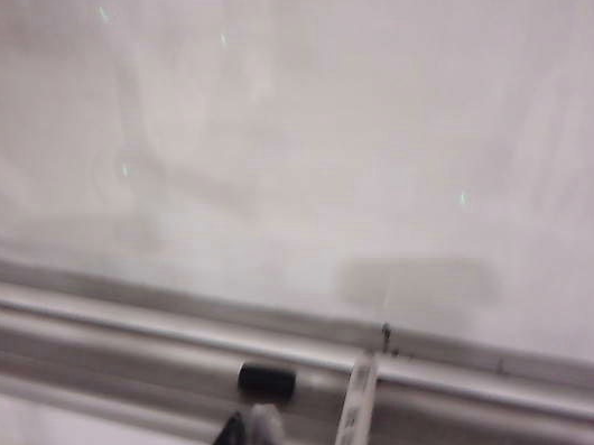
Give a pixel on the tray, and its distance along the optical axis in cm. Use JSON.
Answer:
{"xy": [92, 326], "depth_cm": 35.5}

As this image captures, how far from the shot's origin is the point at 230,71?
0.256 meters

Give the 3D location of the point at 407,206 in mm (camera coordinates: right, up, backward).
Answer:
(57, 8, -262)

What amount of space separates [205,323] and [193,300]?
0.017 m

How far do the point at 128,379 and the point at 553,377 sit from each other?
245 mm

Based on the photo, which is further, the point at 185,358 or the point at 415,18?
the point at 185,358

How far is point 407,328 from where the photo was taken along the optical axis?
29.5 centimetres

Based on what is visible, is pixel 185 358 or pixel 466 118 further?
pixel 185 358

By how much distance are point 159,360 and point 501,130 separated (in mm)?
243

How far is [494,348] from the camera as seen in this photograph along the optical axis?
28.5 centimetres

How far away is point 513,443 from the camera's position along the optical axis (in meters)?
0.272

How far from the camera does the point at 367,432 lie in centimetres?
24.8

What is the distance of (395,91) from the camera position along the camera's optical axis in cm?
23.9

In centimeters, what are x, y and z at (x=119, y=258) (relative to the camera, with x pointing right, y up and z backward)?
(-11.6, -2.3, -33.1)

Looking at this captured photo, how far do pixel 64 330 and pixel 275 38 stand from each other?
9.73 inches

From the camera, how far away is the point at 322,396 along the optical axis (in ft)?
0.985

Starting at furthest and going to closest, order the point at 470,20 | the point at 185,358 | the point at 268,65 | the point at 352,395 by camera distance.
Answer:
the point at 185,358 → the point at 352,395 → the point at 268,65 → the point at 470,20

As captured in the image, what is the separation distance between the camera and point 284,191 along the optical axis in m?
0.277

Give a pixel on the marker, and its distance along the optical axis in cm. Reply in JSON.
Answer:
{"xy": [353, 420], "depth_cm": 25.5}
